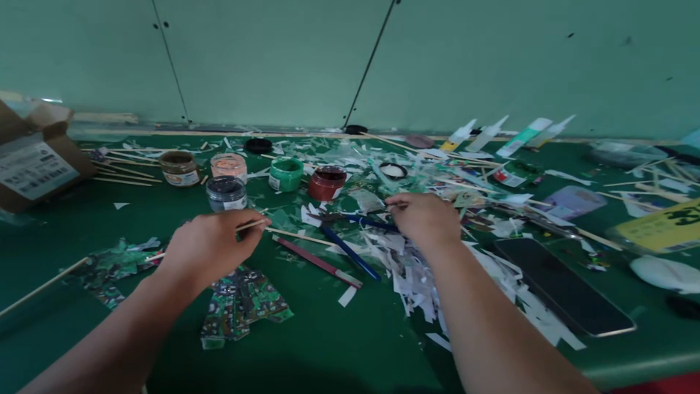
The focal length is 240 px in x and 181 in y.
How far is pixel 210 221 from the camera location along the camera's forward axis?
0.649ft

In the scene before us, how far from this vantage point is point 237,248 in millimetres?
209

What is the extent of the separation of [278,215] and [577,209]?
0.48 meters

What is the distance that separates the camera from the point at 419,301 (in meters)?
0.28

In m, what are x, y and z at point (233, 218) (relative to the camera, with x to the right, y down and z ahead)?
(-0.114, 0.027, 0.215)

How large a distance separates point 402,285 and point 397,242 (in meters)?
0.08

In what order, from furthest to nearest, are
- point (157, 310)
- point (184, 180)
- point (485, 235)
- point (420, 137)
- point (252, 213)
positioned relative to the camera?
1. point (420, 137)
2. point (485, 235)
3. point (184, 180)
4. point (252, 213)
5. point (157, 310)

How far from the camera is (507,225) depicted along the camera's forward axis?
1.511ft

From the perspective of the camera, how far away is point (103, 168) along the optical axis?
0.992 feet

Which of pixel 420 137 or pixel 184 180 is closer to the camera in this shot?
pixel 184 180

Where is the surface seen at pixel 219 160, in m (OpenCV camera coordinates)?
(-0.207, -0.080, 0.357)

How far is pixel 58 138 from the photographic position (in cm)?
22.7

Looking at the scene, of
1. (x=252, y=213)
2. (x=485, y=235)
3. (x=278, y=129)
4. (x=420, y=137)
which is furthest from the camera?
(x=420, y=137)

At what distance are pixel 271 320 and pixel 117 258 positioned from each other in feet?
0.67

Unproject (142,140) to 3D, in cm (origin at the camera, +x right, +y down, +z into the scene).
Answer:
(-39.8, -15.3, 39.6)

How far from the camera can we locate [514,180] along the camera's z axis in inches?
22.53

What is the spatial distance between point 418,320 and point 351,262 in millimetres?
105

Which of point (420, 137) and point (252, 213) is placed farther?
point (420, 137)

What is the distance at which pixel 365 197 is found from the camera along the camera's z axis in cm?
41.6

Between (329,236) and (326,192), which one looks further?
(326,192)

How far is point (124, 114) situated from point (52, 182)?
32.3 cm

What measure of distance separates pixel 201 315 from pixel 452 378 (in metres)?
0.25

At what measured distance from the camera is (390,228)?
380 mm
